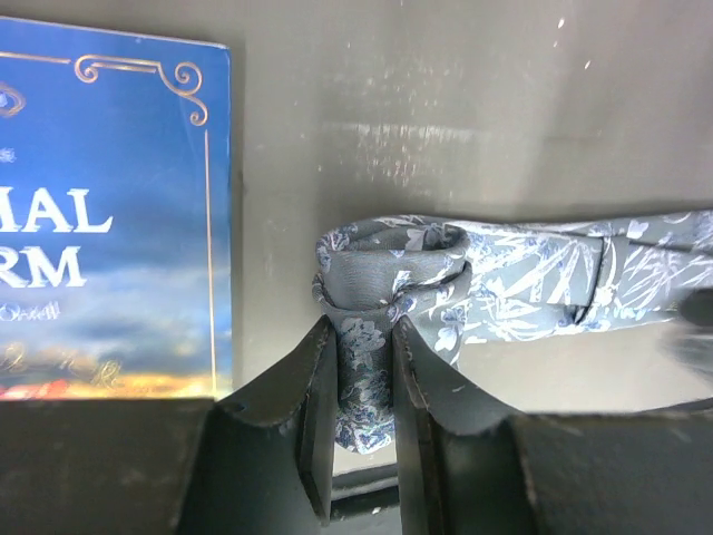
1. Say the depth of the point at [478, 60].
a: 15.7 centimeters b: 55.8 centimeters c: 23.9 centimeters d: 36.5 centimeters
a: 15.7 centimeters
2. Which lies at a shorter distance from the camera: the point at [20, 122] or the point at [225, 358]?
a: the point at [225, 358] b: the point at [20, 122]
b: the point at [20, 122]
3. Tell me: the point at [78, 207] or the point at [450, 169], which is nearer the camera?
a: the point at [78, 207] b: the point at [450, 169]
a: the point at [78, 207]
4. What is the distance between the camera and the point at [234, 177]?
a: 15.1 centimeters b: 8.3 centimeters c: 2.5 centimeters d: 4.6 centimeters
a: 15.1 centimeters
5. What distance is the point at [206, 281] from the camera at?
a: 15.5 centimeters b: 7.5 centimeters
a: 15.5 centimeters
